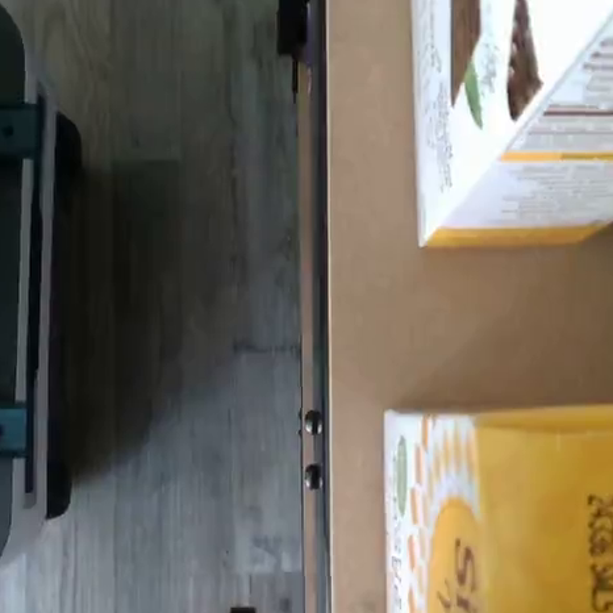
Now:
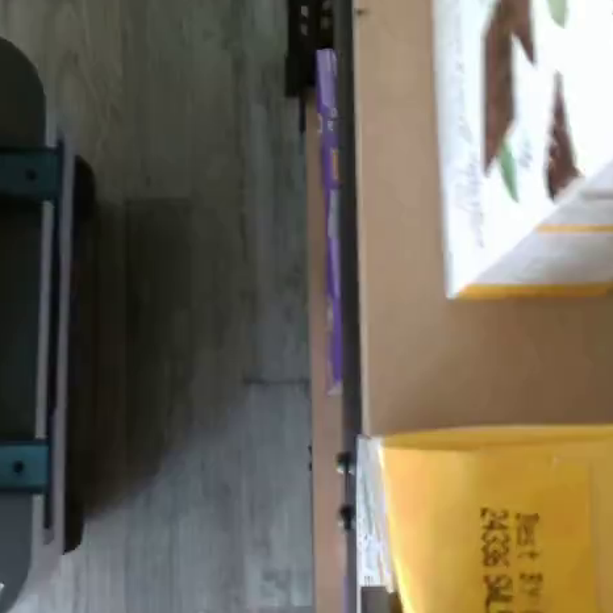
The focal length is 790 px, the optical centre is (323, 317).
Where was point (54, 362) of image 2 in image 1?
[35, 324]
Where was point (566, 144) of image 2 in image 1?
[527, 51]
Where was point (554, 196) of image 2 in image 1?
[516, 116]
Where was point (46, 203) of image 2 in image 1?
[26, 160]
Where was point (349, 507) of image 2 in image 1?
[316, 466]
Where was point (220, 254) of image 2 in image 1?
[210, 218]
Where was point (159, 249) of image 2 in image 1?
[148, 212]
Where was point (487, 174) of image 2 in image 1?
[454, 102]
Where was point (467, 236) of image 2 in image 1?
[436, 175]
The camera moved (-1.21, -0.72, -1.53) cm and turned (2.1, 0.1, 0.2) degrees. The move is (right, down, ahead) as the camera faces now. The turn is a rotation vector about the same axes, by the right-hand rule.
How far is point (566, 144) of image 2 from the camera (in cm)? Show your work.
Match in image 1: (527, 51)
Lens distortion: small
Without the rotation = (527, 51) rotated by (-2.1, -0.1, -0.2) degrees = (522, 82)
Parallax in y = 82 - 144 = -62 px
Pixels from centre = 82 - 317 = -235 px
Depth = (focal length · move down - pixels from centre · move ahead) / parallax = (790 · (-0.72) - (-235) · (-1.53)) / (-62) = (-568.8 - 359.55) / (-62) = -928.35 / (-62) = 15.0 cm
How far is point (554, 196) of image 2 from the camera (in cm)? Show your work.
Match in image 1: (516, 116)
Lens distortion: small
Without the rotation = (516, 116) rotated by (-2.1, -0.1, -0.2) degrees = (512, 146)
Parallax in y = 146 - 196 = -50 px
Pixels from centre = 146 - 317 = -171 px
Depth = (focal length · move down - pixels from centre · move ahead) / parallax = (790 · (-0.72) - (-171) · (-1.53)) / (-50) = (-568.8 - 261.63) / (-50) = -830.43 / (-50) = 16.6 cm
